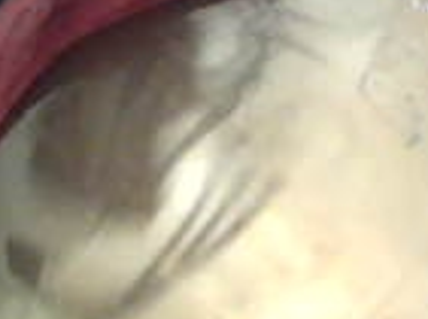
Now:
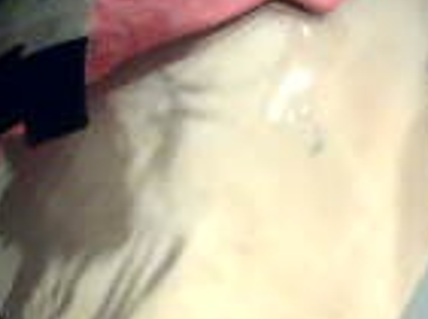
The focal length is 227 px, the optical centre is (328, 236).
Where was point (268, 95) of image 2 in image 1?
[366, 58]
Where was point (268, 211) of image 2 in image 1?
[348, 191]
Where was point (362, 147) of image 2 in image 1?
out of view
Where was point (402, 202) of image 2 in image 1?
out of view
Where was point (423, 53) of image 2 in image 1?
out of view
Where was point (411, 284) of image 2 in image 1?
out of view
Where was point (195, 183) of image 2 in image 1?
[272, 149]
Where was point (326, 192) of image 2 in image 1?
[410, 179]
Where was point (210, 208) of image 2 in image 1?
[286, 179]
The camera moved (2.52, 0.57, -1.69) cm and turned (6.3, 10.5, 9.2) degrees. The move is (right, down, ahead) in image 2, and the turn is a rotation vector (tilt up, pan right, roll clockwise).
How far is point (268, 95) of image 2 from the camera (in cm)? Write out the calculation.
In image 1: (366, 58)
Lens distortion: too large to triangulate
Depth by eye ≈ 13.4 cm
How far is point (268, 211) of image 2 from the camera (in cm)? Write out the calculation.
In image 1: (348, 191)
Lens distortion: small
Corrected for the turn = (348, 191) rotated by (-6.3, -10.5, -9.2) degrees = (301, 217)
Shift in x = 301 - 268 = 33 px
Pixels from centre = 301 - 328 = -27 px
Depth = (focal length * move right - pixels from centre * move ahead) / shift = (227 * 2.52 - (-27) * (-1.69)) / 33 = (572.04 - 45.63) / 33 = 526.41 / 33 = 16.0 cm
